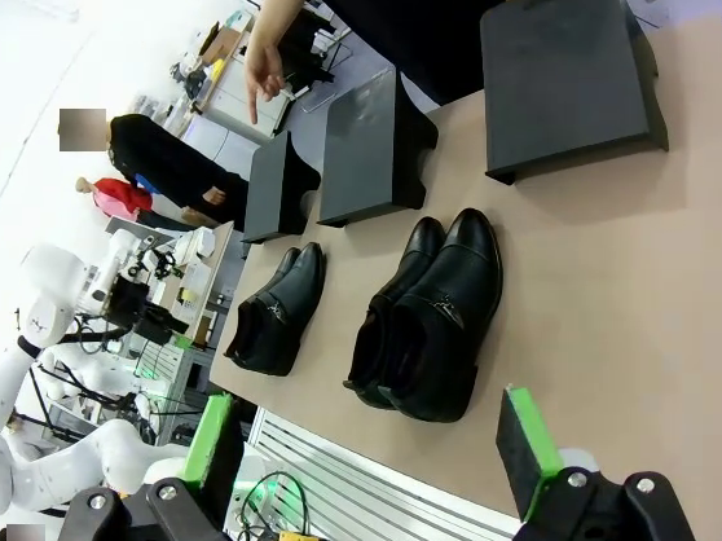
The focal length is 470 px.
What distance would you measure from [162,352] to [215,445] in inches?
94.92

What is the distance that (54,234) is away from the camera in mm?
4165

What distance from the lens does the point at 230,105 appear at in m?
3.653

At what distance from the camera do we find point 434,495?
0.665 metres

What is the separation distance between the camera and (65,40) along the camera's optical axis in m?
3.874

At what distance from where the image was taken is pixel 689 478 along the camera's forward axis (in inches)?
11.47

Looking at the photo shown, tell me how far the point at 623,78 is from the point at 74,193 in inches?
200.68

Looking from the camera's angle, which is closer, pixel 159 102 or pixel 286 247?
pixel 286 247

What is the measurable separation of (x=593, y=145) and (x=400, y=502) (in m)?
0.605

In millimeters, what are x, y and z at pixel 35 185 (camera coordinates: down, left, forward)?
(-896, 3362, 3986)

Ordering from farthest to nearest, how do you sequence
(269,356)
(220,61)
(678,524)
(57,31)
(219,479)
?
(57,31) > (220,61) > (269,356) > (219,479) > (678,524)

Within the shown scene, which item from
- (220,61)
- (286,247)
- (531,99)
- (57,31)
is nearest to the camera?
(531,99)

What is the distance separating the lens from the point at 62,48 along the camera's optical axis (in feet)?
12.730

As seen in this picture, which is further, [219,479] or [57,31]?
[57,31]

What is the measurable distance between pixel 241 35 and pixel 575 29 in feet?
12.283

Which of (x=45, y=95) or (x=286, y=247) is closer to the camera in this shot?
(x=286, y=247)

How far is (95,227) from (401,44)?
4.610 meters

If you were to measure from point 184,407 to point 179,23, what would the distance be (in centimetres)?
422.2

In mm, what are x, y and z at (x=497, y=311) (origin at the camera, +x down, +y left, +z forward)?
(48, -161, 537)

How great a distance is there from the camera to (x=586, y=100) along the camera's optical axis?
0.436 meters

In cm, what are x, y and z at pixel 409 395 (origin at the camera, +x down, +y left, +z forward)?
(13.1, -5.1, 48.0)

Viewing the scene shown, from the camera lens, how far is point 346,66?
3.536m

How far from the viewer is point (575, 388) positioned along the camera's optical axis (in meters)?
0.418
